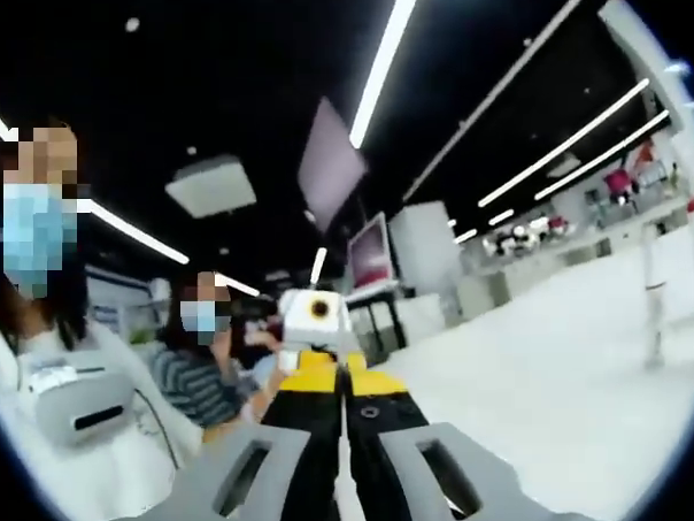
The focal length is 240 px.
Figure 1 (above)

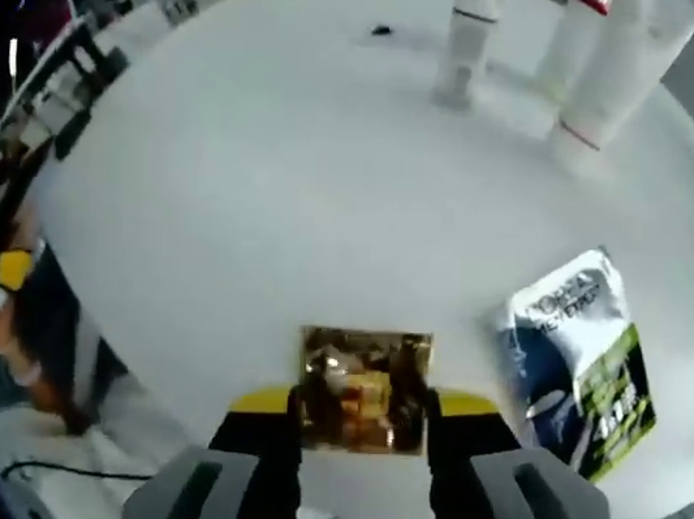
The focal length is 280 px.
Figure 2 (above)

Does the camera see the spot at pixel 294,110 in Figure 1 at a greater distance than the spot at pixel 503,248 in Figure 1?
no

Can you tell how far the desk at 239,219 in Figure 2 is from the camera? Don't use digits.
sixteen centimetres

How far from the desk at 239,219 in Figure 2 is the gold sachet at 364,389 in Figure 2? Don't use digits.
twelve centimetres

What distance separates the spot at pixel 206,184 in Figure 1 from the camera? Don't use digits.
two hundred thirty-seven centimetres

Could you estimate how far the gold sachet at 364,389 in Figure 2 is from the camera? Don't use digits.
twelve centimetres

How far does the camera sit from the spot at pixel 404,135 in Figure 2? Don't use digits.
eighteen centimetres

